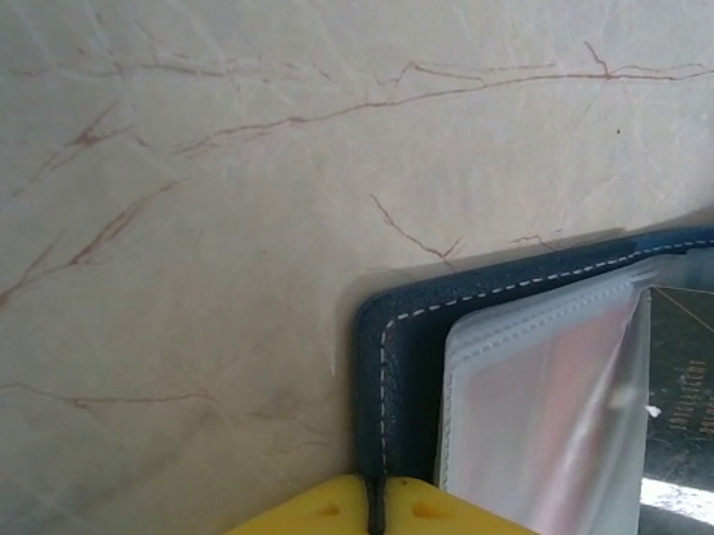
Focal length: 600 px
Depth to pixel (566, 156), please. -> About 9.4 centimeters.
How much more depth does pixel (588, 502) have than pixel (50, 434)? -> Close to 4.2 centimeters.
From where this photo was taken, how far away is pixel (502, 282)? -> The camera is 9.2 centimeters from pixel (502, 282).
Work out how far pixel (46, 382) is from the camera's viewpoint. -> I'd say 6.5 centimeters.
What's the depth to pixel (508, 73)? -> That's 8.4 centimeters.
If I'm looking through this camera, how far away is pixel (457, 373)? -> 8.3 centimeters, roughly.
